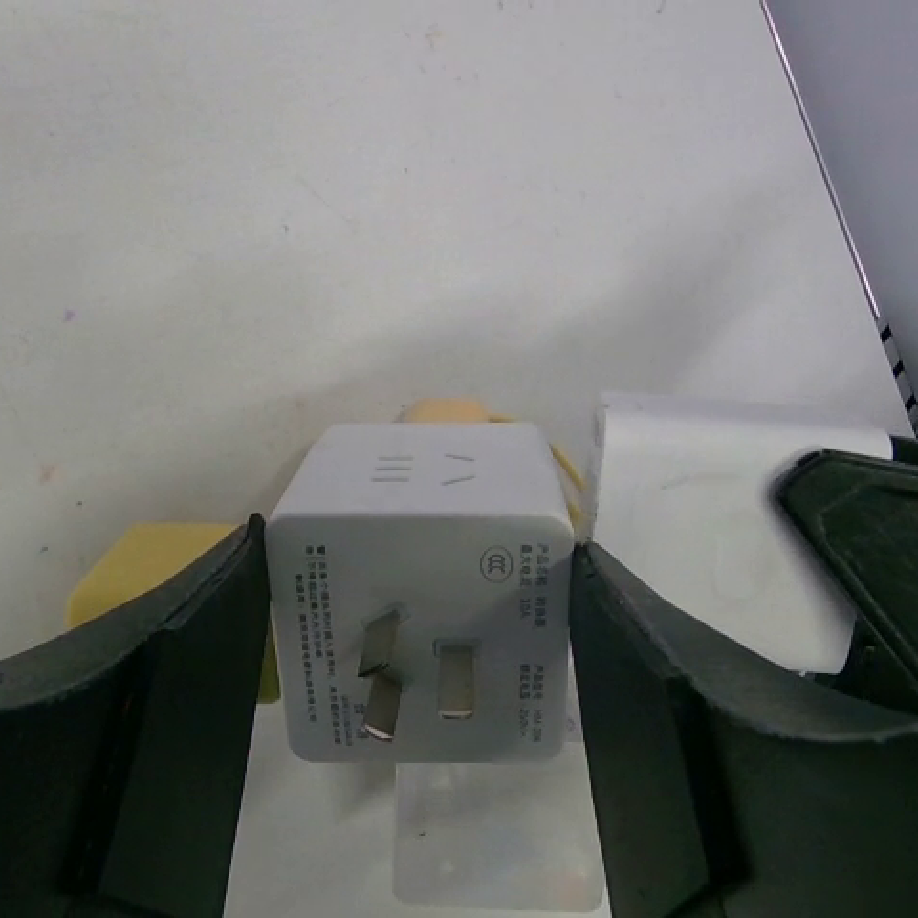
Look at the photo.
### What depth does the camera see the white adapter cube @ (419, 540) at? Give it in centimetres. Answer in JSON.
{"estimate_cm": 13.6}

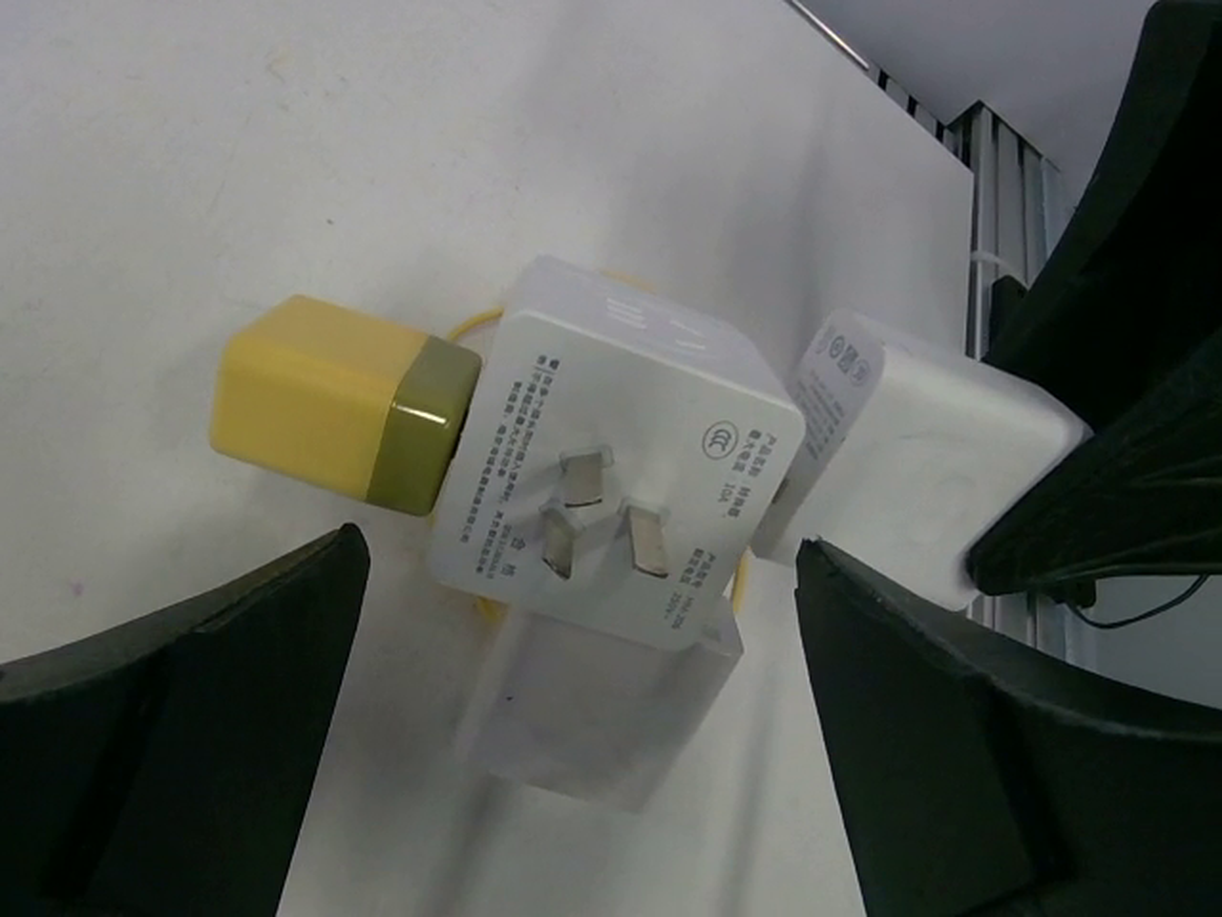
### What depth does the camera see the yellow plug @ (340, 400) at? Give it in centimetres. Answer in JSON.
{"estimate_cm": 13.3}

